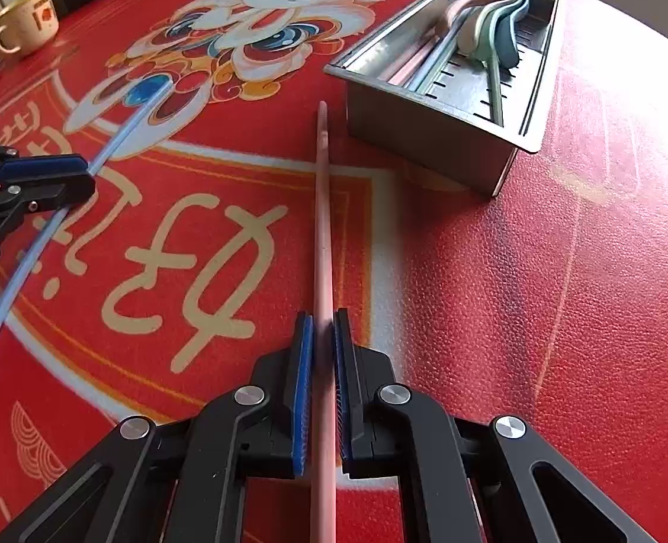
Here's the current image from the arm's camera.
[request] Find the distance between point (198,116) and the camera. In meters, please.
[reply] 0.193 meters
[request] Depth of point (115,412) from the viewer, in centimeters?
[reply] 11.8 centimeters
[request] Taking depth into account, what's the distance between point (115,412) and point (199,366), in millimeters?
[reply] 42 millimeters
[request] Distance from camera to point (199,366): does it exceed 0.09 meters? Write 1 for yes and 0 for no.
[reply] 1
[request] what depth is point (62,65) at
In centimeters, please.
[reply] 26.3 centimeters
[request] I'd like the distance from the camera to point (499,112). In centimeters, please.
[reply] 18.0 centimeters
